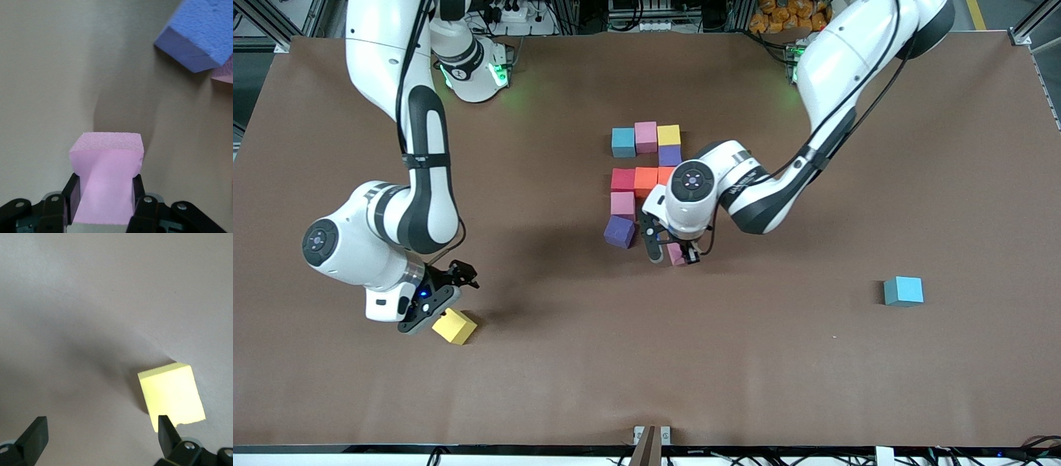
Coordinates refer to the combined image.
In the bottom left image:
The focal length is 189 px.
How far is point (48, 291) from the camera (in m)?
0.29
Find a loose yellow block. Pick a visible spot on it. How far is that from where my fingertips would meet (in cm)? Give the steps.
Where the fingertips would meet: at (103, 418), depth ≈ 16.4 cm
Loose yellow block: at (171, 398), depth ≈ 21.2 cm
Ahead = object depth - fingertip depth = 21.2 - 16.4 = 4.8 cm
Right of the fingertips ≈ 7.4 cm
Down from the fingertips ≈ -0.5 cm
Straight-line distance = √(ahead² + right² + down²) = √(4.8² + 7.4² + (-0.5)²) = 8.8 cm
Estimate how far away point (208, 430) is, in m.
0.26
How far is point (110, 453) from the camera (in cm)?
27.0
